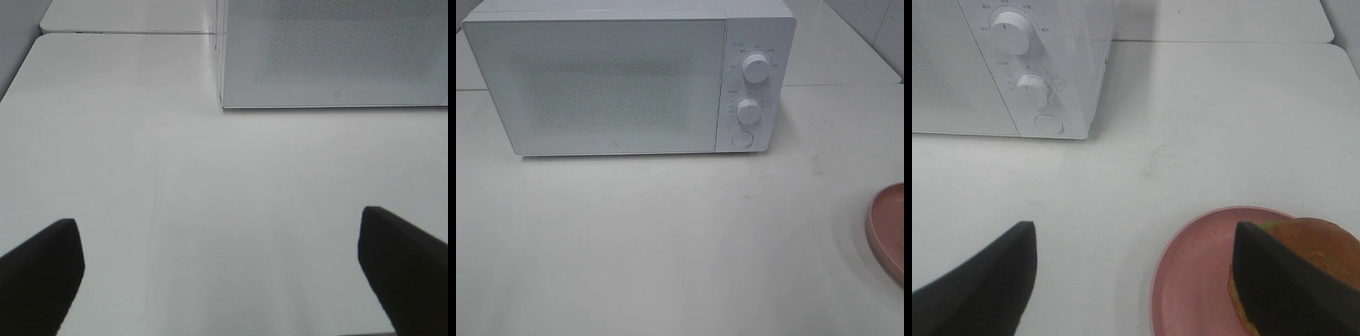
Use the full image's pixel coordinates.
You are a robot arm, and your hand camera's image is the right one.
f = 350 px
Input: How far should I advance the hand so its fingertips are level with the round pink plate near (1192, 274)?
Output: 19 cm
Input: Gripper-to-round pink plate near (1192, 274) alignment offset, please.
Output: Right: 6 cm, down: 17 cm
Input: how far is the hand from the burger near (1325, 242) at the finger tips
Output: 22 cm
